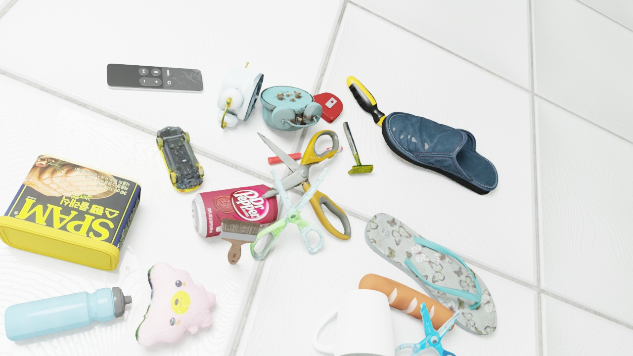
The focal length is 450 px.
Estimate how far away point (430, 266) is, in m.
0.713
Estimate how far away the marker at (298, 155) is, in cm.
76.9
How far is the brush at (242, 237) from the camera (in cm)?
58.6
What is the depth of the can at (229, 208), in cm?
65.0
